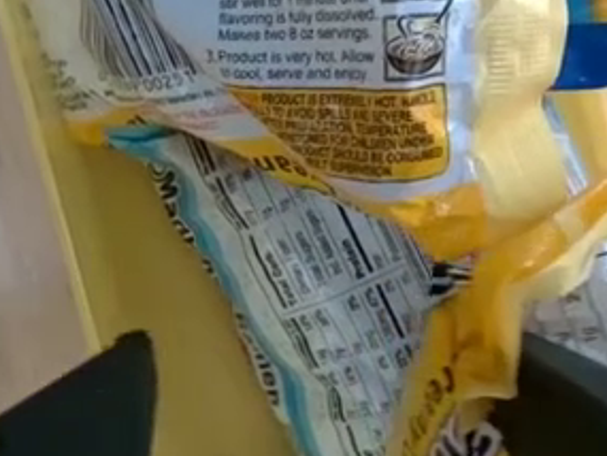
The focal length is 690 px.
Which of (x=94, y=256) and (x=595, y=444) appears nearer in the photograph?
(x=595, y=444)

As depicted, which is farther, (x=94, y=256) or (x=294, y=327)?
(x=94, y=256)

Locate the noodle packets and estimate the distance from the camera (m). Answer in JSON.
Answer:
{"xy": [301, 86], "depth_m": 0.104}

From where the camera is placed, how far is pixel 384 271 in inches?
5.87

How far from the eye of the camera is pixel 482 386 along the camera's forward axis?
0.101m

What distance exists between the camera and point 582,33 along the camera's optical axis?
164mm

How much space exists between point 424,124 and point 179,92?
4.3cm

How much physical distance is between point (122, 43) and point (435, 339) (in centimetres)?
7.3

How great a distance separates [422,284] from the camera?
0.149 meters

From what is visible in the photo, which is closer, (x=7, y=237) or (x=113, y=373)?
(x=113, y=373)

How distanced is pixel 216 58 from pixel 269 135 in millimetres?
15

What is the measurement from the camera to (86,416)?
0.075 m

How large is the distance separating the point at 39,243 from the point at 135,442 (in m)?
0.104

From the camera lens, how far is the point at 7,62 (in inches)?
7.03

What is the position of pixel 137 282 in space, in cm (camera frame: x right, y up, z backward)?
(-4.5, -1.5, -18.3)

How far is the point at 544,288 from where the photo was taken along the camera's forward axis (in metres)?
0.098

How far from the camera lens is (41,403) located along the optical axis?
0.078 metres

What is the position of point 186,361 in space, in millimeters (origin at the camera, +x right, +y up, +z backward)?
(-32, -36, -187)
